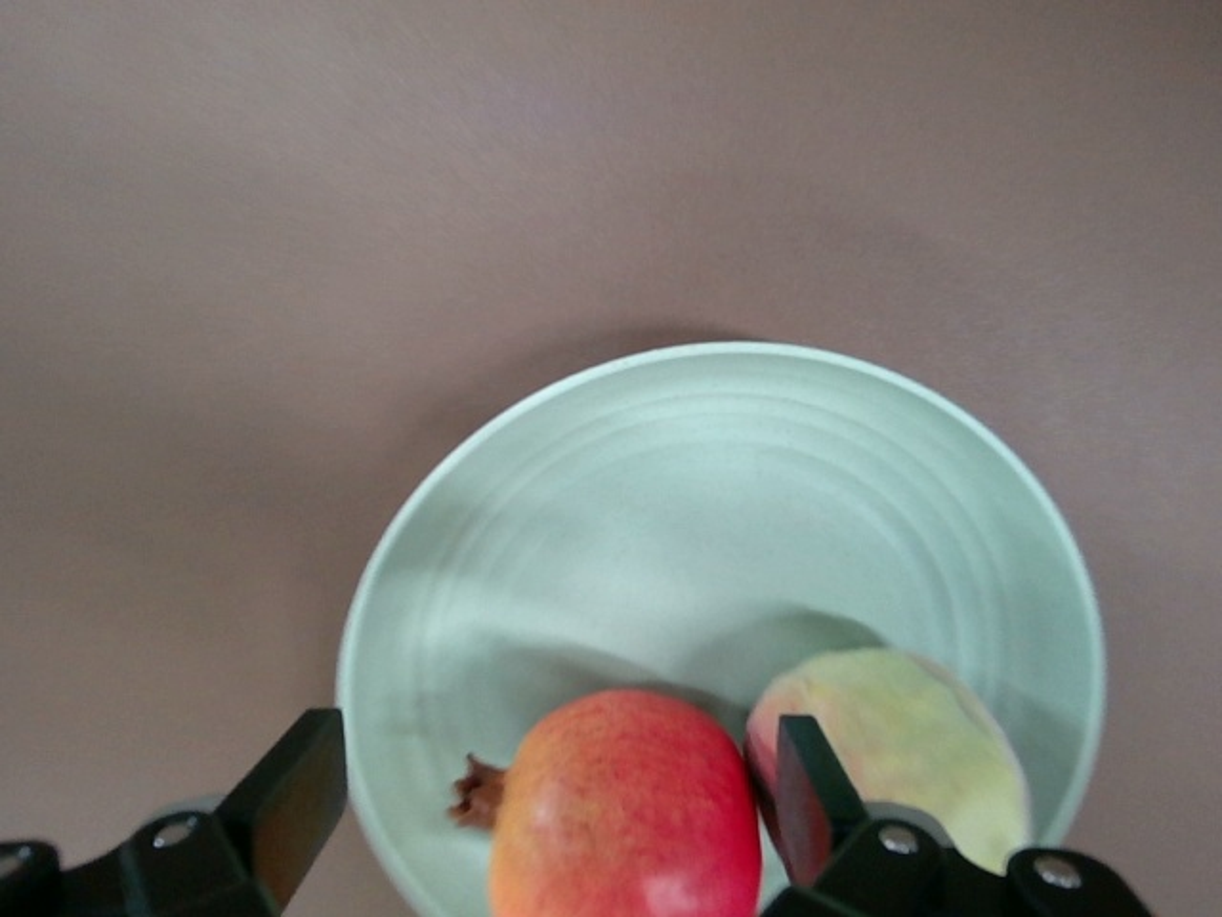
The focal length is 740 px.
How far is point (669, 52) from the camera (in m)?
0.20
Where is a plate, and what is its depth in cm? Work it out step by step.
Pixel: (694, 516)
Edges: (341, 661), (1085, 567)
Apparent span = sqrt((1085 - 341)^2 + (661 - 567)^2) = 750 px
Actual span ≈ 21.2 cm
Depth = focal length * actual span / apparent span = 740 * 21.2 / 750 = 20.9 cm
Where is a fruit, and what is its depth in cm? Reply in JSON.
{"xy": [621, 810], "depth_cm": 17.3}
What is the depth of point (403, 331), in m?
0.22
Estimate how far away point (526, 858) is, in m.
0.17
